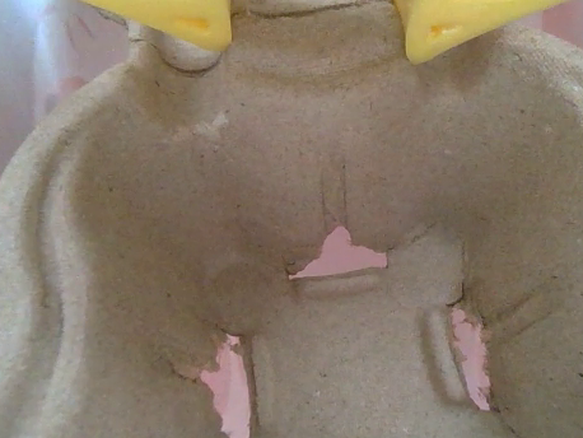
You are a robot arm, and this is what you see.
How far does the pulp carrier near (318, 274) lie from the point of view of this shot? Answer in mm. 153
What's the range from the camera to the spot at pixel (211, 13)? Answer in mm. 75
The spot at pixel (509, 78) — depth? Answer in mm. 87
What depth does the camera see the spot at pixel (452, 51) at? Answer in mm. 89
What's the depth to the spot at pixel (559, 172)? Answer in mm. 86
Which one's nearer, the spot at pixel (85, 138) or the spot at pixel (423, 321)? spot at pixel (85, 138)
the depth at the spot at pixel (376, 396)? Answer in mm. 139
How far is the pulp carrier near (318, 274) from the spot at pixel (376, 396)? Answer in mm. 39
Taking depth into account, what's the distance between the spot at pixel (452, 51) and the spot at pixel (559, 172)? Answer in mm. 29
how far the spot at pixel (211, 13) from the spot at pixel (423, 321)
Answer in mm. 104
